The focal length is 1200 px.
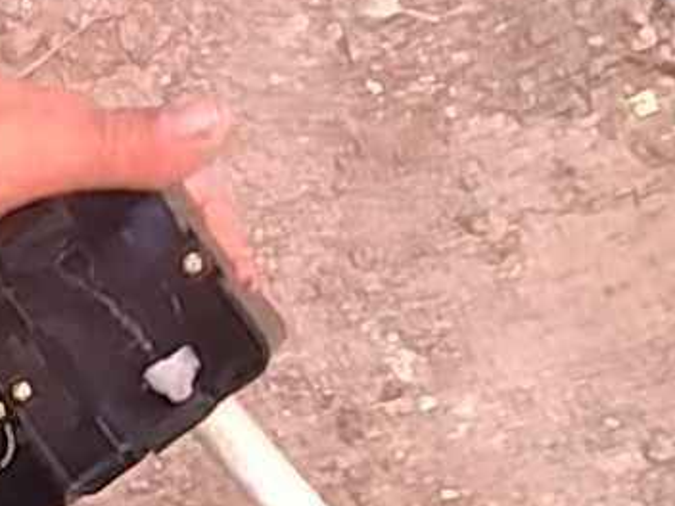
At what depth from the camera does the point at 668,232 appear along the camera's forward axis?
2.354 feet

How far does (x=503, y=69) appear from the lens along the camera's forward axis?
76.4cm

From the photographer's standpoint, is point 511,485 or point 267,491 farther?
point 511,485

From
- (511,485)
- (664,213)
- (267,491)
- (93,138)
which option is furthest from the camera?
(664,213)

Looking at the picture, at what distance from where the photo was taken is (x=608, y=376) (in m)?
0.67

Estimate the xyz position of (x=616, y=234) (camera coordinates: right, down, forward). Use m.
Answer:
(0.161, -0.010, 0.712)

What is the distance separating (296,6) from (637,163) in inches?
9.21

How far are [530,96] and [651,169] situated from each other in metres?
0.09

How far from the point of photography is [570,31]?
2.567ft

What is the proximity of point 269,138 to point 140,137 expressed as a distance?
1.423 feet

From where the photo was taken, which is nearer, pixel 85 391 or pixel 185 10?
pixel 85 391

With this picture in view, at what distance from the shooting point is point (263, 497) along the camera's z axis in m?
0.34

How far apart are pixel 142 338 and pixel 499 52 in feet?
1.54

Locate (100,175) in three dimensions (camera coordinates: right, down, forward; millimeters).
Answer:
(-59, -19, 294)

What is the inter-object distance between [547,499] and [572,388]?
0.06m

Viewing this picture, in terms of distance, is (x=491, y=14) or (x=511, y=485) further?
(x=491, y=14)

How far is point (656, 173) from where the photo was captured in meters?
0.74

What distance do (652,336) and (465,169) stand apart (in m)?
0.14

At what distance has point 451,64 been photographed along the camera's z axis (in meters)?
0.76

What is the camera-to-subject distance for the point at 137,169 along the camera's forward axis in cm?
29.3

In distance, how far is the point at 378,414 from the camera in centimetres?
64.6

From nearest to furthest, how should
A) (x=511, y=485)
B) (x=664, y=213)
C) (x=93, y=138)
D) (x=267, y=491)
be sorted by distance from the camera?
(x=93, y=138) → (x=267, y=491) → (x=511, y=485) → (x=664, y=213)

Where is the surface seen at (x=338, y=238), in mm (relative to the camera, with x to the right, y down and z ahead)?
(0, -8, 697)
